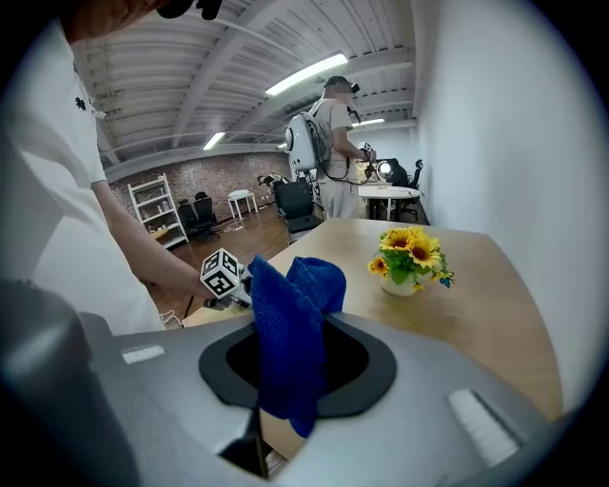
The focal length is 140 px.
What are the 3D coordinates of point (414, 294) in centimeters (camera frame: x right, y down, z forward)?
(30.1, 15.2, 31.9)

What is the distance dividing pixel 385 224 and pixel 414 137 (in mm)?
4868

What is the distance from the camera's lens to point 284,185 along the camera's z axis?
6.540 ft

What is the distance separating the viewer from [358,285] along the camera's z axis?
0.400 meters

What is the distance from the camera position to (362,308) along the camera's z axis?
0.325 m

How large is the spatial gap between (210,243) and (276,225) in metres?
1.587

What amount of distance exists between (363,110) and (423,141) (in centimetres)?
216.8

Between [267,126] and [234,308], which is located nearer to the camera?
[234,308]

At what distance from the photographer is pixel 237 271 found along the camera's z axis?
12.64 inches

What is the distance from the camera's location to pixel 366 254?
537mm

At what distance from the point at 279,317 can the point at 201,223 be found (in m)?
3.950

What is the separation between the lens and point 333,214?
3.732ft

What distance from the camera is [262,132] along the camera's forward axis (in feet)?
13.642

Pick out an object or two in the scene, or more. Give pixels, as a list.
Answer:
- cloth (291, 341)

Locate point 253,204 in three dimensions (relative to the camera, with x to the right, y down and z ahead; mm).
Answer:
(-1935, -1308, 5357)

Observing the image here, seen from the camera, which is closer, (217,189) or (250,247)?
(250,247)

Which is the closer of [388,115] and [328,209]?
[328,209]

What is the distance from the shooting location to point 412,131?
315.2 cm
